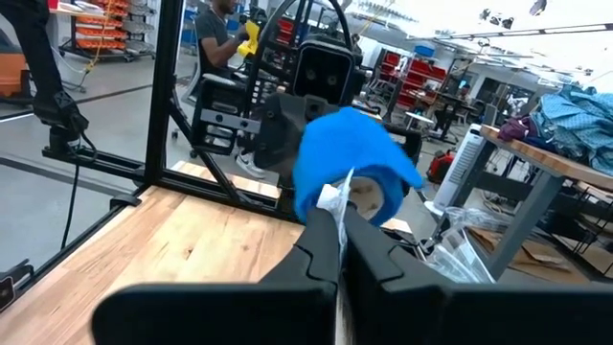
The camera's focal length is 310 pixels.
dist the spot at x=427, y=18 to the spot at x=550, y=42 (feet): 5.9
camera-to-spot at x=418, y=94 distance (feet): 16.7
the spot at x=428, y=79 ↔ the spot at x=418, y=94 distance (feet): 1.0
